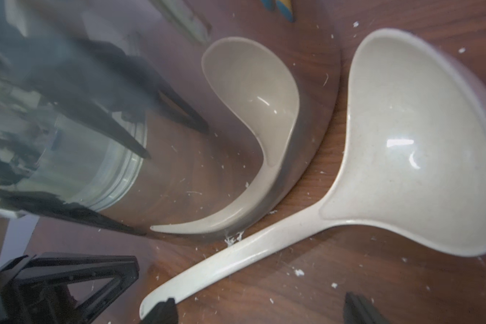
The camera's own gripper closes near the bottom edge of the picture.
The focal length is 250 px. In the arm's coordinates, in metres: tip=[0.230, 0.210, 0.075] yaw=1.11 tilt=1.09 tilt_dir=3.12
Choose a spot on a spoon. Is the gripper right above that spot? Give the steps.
Spoon: at (427, 182)
Where the gripper would land: (317, 311)
Error right in the picture ≈ 0.067 m
Error up in the picture ≈ 0.048 m
Picture right, in the arm's axes = (cos(yaw), sin(yaw)) = (cos(1.11), sin(1.11)) = (0.445, 0.896)
Picture up, in the arm's axes = (-sin(yaw), cos(yaw)) = (-0.896, 0.445)
Move = error right · picture right + error up · picture up = 0.067 · (0.445, 0.896) + 0.048 · (-0.896, 0.445) = (-0.013, 0.081) m
Goal = tip + move = (0.230, 0.210) + (-0.013, 0.081) = (0.217, 0.291) m
Length of the move = √((-0.013)² + 0.081²) = 0.082 m
Lined up (within 0.02 m)? 0.082 ≥ 0.02, so no
